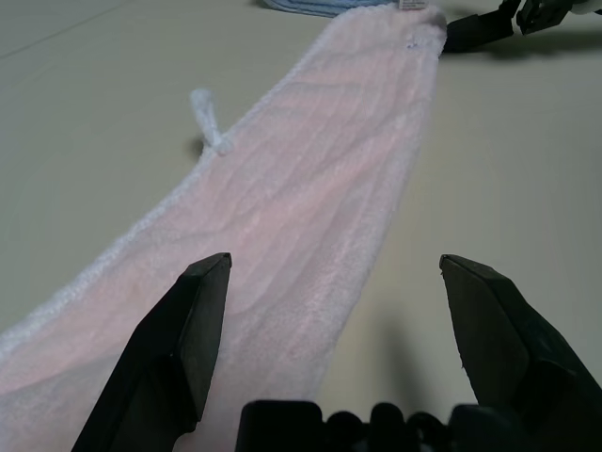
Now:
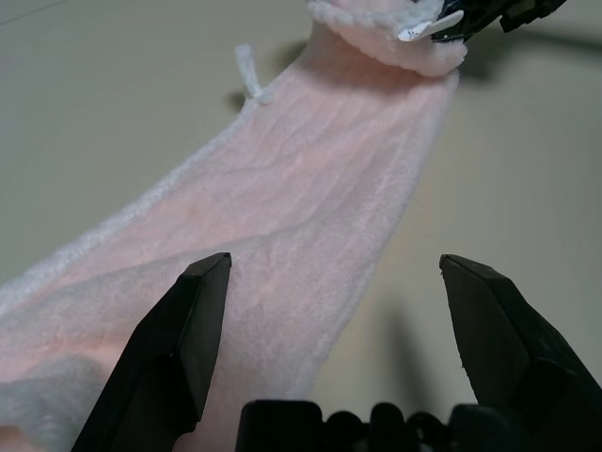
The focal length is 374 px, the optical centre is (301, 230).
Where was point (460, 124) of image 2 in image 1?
[441, 154]
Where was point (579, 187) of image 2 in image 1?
[569, 221]
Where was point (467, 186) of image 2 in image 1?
[448, 226]
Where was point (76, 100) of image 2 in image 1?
[39, 145]
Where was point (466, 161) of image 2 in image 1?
[447, 196]
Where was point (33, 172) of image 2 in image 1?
out of view
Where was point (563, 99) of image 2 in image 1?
[551, 119]
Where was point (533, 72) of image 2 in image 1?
[519, 91]
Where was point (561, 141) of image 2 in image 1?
[549, 168]
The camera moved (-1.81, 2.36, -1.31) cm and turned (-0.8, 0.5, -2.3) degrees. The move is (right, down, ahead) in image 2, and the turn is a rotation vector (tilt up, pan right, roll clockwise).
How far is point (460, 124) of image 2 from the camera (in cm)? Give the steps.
Match in image 1: (441, 154)
Lens distortion: small
Corrected for the turn = (441, 154) rotated by (0.8, -0.5, 2.3) degrees = (441, 154)
Disparity in y = 154 - 124 = 30 px
Pixels from centre = 154 - 230 = -76 px
Depth = (focal length * move down - pixels from centre * move ahead) / disparity = (374 * 2.36 - (-76) * (-1.31)) / 30 = (882.64 - 99.56) / 30 = 783.08 / 30 = 26.1 cm
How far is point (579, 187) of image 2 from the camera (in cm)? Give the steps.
Match in image 1: (569, 221)
Lens distortion: small
Corrected for the turn = (569, 221) rotated by (0.8, -0.5, 2.3) degrees = (564, 226)
Disparity in y = 226 - 187 = 39 px
Pixels from centre = 226 - 230 = -4 px
Depth = (focal length * move down - pixels from centre * move ahead) / disparity = (374 * 2.36 - (-4) * (-1.31)) / 39 = (882.64 - 5.24) / 39 = 877.4 / 39 = 22.5 cm
